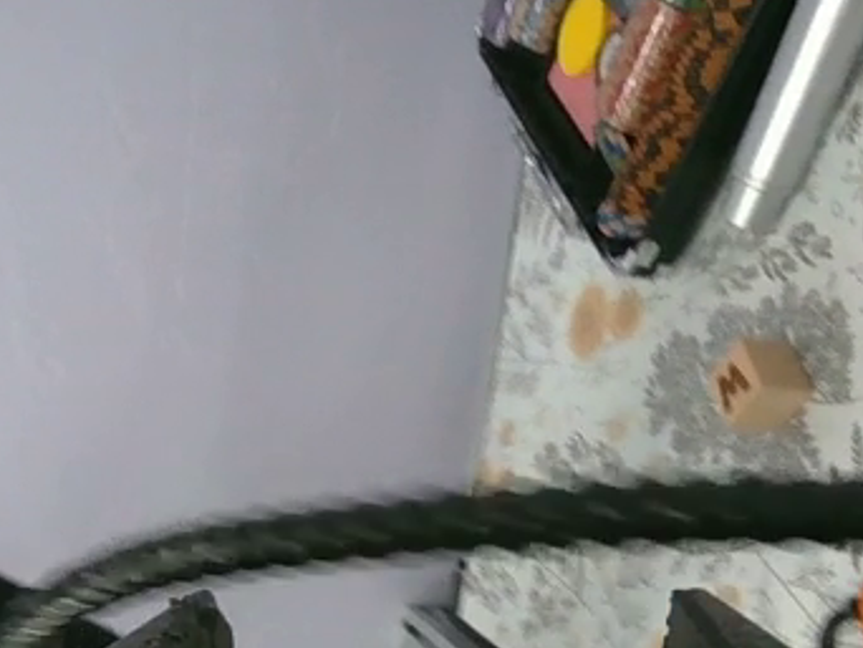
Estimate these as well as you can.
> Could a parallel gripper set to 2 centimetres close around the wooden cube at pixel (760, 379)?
No.
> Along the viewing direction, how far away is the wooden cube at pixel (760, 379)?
About 47.5 centimetres.
